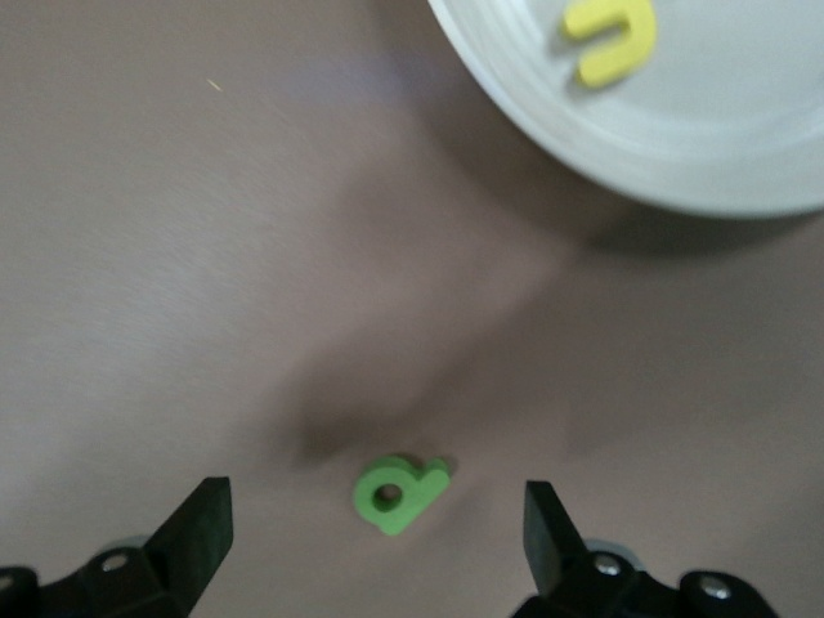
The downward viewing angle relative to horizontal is 79 deg.
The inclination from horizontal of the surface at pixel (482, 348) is 0 deg.
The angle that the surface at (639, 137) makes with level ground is 27 deg.
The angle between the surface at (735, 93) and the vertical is 84 deg.
